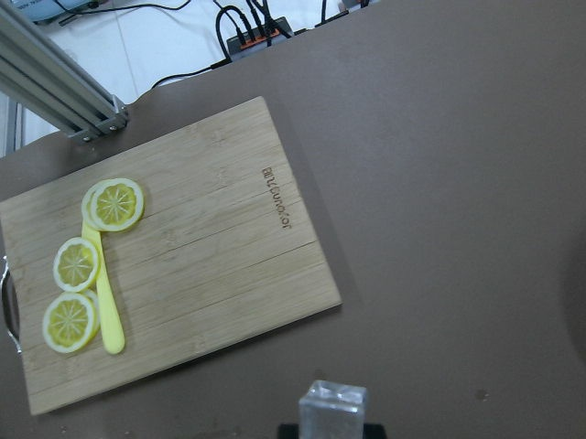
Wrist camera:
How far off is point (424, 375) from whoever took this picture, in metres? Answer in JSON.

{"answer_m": 0.384}

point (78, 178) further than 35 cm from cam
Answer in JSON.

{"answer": true}

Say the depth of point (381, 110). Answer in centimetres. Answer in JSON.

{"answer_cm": 45.5}

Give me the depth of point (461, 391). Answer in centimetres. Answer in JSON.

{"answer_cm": 37.6}

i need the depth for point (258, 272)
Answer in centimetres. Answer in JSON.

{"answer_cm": 41.6}

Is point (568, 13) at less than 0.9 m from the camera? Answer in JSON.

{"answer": true}

